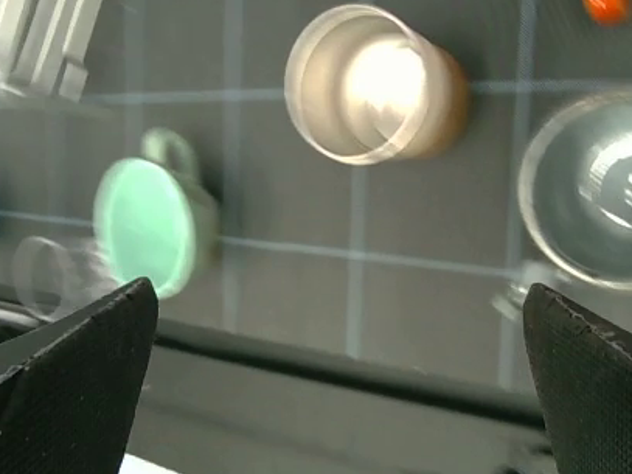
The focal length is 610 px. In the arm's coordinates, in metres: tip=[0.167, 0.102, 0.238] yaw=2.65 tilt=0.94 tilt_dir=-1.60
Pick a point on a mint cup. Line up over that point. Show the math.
Mint cup: at (154, 212)
Where the gripper would land: (548, 230)
Offset right in the picture ≈ -0.283 m
Offset up in the picture ≈ 0.001 m
Picture right, in the arm's axes = (cos(yaw), sin(yaw)) = (cos(2.65), sin(2.65)) = (-0.882, 0.472)
Picture up, in the arm's axes = (-sin(yaw), cos(yaw)) = (-0.472, -0.882)
Move = offset right · picture right + offset up · picture up = -0.283 · (-0.882, 0.472) + 0.001 · (-0.472, -0.882) = (0.249, -0.134) m
Target = tip + move = (0.167, 0.102) + (0.249, -0.134) = (0.416, -0.032) m
Length of the move = √(0.249² + (-0.134)²) = 0.283 m
Lined up before moving (within 0.02 m)? 0.283 ≥ 0.02, so no
